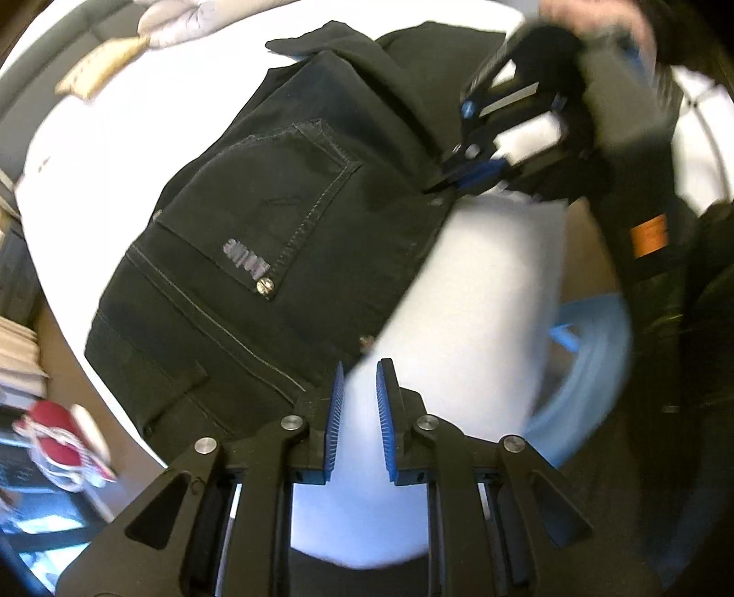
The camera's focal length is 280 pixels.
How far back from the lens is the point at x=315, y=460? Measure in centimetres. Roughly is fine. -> 6 centimetres
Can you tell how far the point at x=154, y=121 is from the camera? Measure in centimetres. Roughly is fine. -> 24 centimetres
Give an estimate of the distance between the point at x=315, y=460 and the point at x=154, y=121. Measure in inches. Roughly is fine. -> 17 inches
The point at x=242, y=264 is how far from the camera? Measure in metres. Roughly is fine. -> 0.14 metres
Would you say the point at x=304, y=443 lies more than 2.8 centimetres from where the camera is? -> Yes
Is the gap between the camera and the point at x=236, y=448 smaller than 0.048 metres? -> No
